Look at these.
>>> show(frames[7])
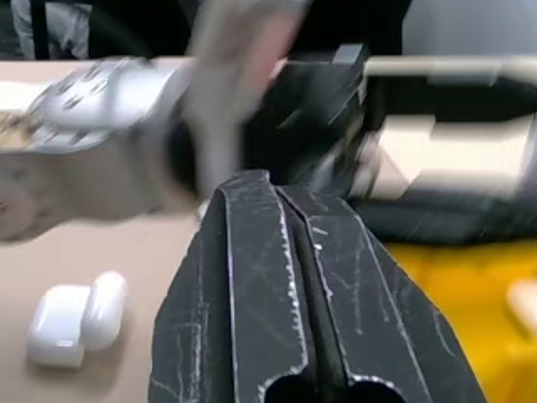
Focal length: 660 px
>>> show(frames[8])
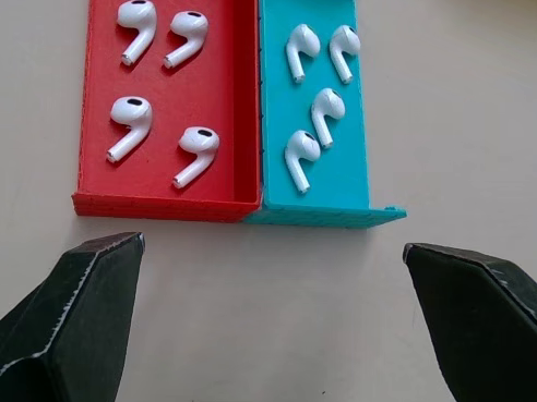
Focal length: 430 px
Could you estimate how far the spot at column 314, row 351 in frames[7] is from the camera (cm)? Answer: Roughly 6 centimeters
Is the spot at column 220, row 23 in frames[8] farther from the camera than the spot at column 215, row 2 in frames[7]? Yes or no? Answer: Yes
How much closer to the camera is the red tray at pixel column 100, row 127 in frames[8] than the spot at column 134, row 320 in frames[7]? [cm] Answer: 18 centimeters
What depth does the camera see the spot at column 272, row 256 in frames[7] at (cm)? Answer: Roughly 7 centimeters
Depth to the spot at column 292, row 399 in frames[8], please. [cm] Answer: Roughly 19 centimeters
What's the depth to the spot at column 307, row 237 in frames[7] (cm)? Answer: Roughly 7 centimeters
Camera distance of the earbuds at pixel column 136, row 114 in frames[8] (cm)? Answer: Roughly 18 centimeters
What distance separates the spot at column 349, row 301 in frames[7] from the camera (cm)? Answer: Roughly 7 centimeters
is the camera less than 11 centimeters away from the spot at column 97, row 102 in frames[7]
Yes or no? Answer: No
